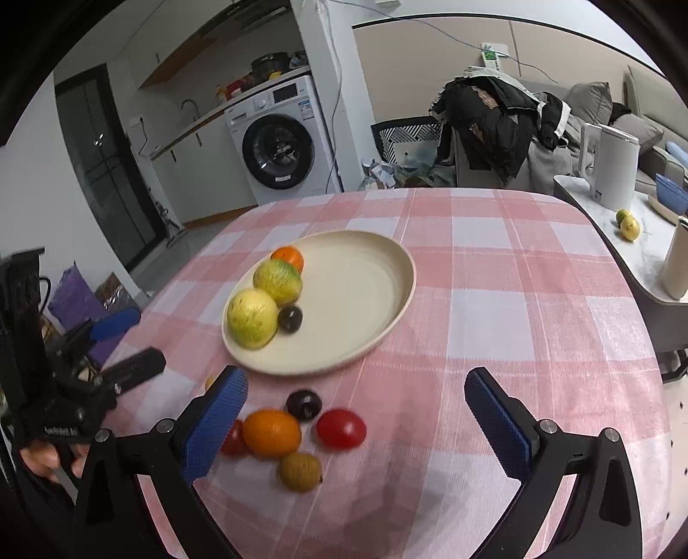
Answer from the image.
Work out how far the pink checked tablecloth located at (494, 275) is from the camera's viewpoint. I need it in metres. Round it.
0.25 metres
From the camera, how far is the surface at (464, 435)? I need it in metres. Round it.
0.15 metres
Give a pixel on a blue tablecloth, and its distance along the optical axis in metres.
There isn't a blue tablecloth in this view.
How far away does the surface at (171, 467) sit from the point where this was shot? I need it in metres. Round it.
0.04 metres
